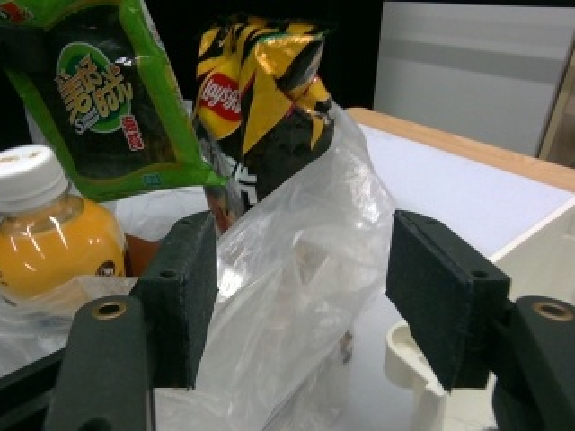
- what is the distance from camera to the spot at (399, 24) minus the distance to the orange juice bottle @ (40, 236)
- 134.5 centimetres.
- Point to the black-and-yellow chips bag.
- (257, 92)
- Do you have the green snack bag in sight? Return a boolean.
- True
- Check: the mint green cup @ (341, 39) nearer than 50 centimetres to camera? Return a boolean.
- No mint green cup in view.
